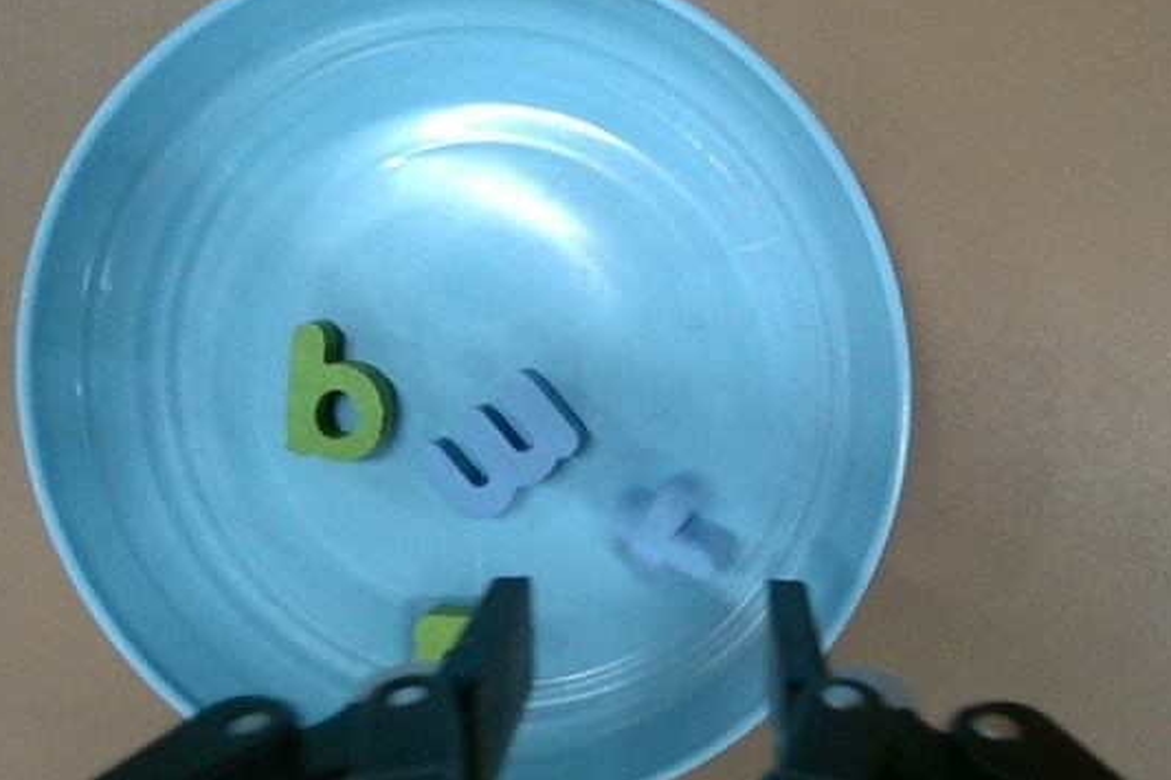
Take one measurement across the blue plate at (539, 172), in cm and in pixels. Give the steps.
Real size: about 19.8 cm
Edges: (45, 211), (894, 520)
Apparent size = sqrt((894 - 45)^2 + (520 - 211)^2) = 903 px
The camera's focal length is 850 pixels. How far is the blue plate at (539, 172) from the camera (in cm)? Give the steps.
Distance from the camera = focal length * real size / apparent size = 850 * 19.8 / 903 = 18.6 cm
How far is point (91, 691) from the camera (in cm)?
22.5
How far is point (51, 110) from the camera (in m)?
0.209
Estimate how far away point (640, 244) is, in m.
0.204
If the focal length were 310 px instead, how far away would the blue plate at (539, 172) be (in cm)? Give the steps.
Distance from the camera = focal length * real size / apparent size = 310 * 19.8 / 903 = 6.8 cm
